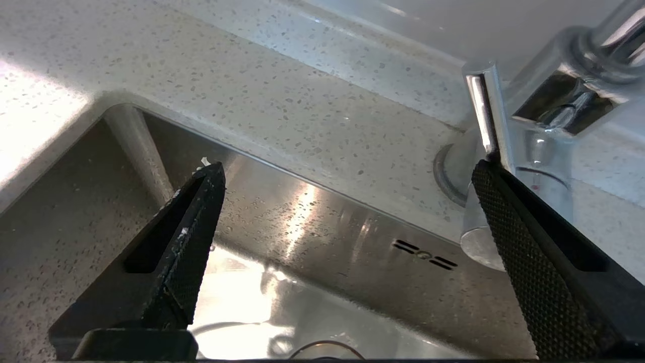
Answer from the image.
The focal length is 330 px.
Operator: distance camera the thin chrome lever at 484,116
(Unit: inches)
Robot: 4.4 in
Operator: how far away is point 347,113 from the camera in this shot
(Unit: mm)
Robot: 253 mm
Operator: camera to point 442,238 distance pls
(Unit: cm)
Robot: 23.2 cm
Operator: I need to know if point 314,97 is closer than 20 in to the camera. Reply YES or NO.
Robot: YES
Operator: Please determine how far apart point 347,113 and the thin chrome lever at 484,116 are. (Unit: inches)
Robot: 5.9 in
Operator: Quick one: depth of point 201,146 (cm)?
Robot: 24.3 cm
